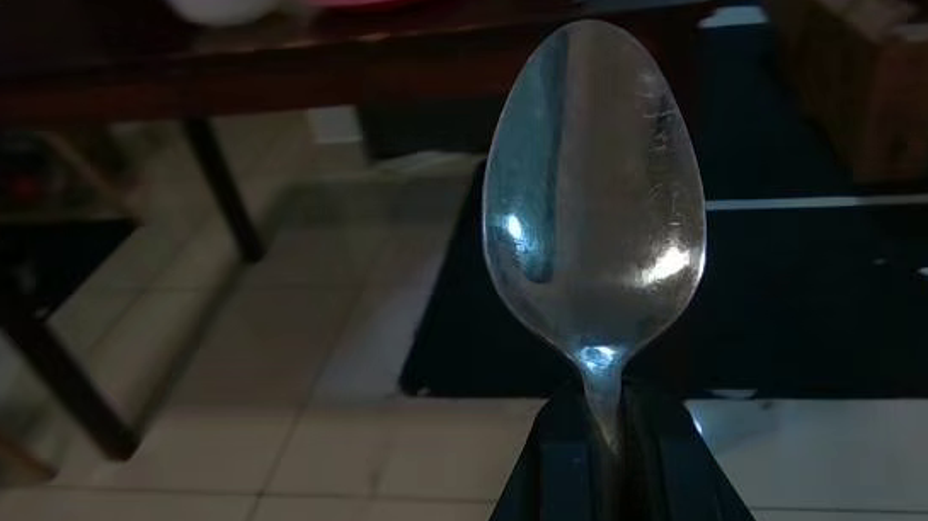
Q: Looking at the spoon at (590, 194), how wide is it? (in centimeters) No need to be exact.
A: 4 centimeters.
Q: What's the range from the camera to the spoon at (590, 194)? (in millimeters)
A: 115 millimeters.
